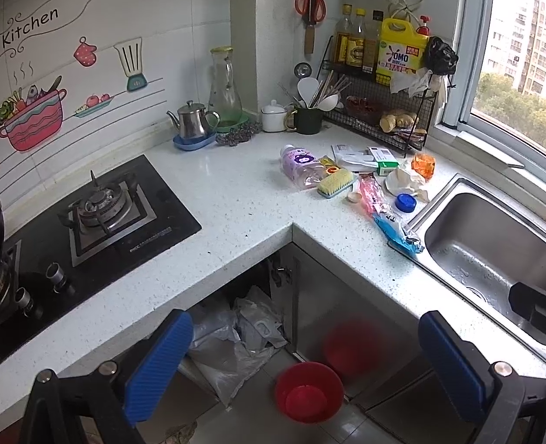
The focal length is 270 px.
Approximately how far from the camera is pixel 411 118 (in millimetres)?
674

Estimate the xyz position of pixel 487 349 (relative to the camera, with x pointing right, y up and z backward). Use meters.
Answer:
(0.320, -0.193, -0.272)

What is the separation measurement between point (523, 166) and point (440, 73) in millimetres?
394

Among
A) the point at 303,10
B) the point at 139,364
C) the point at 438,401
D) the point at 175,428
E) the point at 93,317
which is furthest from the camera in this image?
the point at 175,428

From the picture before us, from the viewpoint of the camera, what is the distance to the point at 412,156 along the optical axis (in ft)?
2.276

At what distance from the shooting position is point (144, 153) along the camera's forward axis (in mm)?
760

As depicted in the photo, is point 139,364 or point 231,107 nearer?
point 139,364

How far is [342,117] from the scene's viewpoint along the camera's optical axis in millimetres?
802

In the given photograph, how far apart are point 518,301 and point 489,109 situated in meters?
0.865

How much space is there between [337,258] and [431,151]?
0.581 m

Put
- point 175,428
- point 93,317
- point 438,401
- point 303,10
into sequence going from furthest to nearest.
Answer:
point 175,428
point 303,10
point 438,401
point 93,317

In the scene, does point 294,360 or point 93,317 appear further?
point 294,360

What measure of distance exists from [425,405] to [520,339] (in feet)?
1.136

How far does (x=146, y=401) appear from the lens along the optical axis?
0.071m

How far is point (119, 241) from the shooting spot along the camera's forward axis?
47.0cm

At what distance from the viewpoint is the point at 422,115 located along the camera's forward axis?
69.7 cm

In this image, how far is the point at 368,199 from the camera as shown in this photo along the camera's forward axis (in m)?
0.506

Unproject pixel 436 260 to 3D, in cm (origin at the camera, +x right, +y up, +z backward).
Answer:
(46.4, -10.8, -65.5)

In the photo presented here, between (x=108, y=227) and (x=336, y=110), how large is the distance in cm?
74.5

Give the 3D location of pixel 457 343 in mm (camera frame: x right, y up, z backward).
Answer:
(65, -44, -72)

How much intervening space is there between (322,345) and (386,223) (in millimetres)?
471

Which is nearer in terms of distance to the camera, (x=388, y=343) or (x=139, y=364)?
(x=139, y=364)

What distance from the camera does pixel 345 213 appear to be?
0.517m
